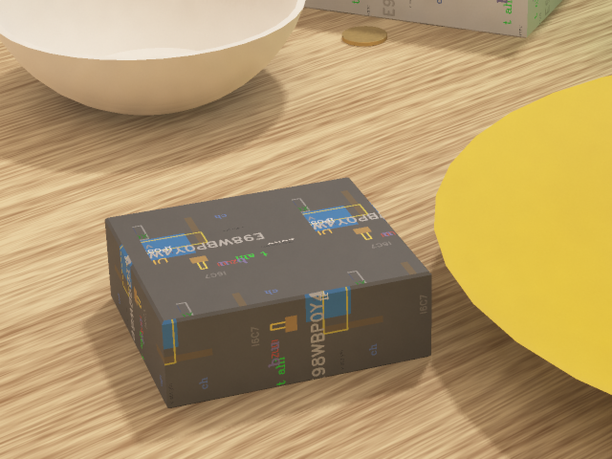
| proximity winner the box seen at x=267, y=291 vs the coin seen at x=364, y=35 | The box |
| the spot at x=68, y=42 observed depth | 73 cm |
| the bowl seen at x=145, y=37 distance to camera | 74 cm |
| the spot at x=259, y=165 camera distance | 64 cm |
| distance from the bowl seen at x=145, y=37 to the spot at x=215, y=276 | 25 cm |
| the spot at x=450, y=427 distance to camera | 49 cm |
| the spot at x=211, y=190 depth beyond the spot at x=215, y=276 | 12 cm |
